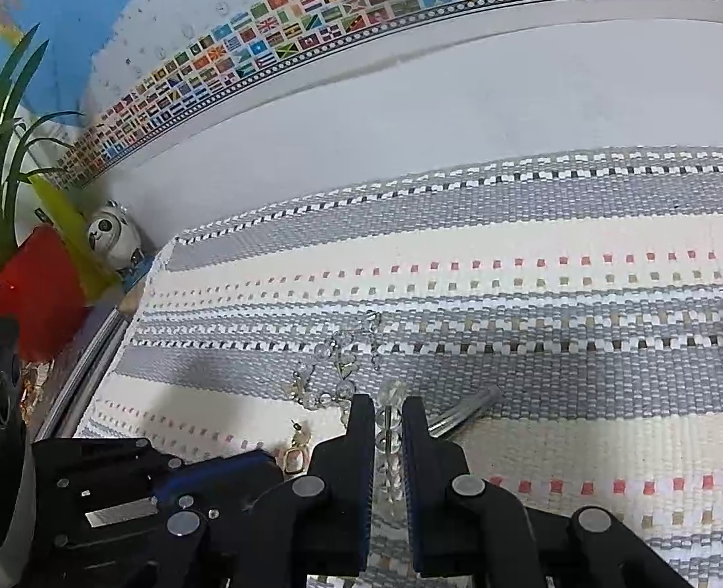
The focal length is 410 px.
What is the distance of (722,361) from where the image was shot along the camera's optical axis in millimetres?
127

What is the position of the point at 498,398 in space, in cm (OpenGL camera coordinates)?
(6.2, -4.8, -17.3)

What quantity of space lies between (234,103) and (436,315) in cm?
24.2

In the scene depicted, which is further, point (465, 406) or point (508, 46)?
point (508, 46)

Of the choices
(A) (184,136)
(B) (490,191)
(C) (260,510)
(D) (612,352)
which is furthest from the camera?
(A) (184,136)

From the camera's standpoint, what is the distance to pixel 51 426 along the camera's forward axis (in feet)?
0.960

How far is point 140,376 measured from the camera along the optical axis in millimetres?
314

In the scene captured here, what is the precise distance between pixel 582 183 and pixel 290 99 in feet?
0.722

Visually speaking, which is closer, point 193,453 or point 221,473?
point 221,473

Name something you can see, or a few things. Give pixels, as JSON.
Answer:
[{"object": "clear bead bracelet", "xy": [389, 445]}, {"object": "red-potted plant", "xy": [34, 293]}]

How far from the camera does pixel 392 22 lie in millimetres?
221

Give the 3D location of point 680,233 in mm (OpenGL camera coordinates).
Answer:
(179, 36, -176)

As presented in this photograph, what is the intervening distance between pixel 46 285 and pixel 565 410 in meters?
0.461

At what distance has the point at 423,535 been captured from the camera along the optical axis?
0.225ft

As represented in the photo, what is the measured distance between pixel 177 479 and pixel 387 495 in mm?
94

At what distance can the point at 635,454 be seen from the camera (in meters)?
0.126

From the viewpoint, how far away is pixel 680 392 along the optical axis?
131 millimetres

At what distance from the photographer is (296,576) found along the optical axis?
0.197 feet
